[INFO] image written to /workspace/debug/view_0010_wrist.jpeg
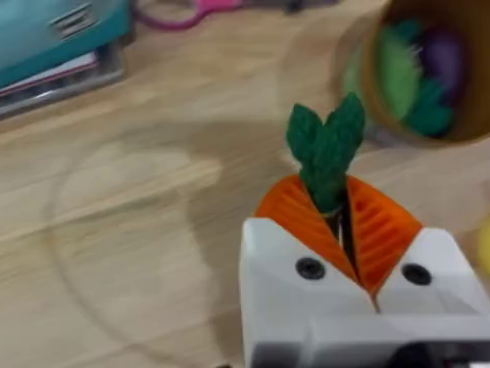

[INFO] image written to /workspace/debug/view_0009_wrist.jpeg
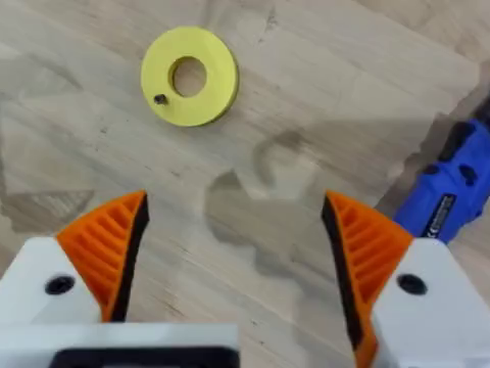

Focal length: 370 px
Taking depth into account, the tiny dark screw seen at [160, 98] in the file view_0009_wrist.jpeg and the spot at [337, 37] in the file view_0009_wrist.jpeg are 6.6 in apart.
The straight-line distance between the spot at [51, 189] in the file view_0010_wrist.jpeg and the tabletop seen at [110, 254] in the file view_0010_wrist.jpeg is 3.7 in.
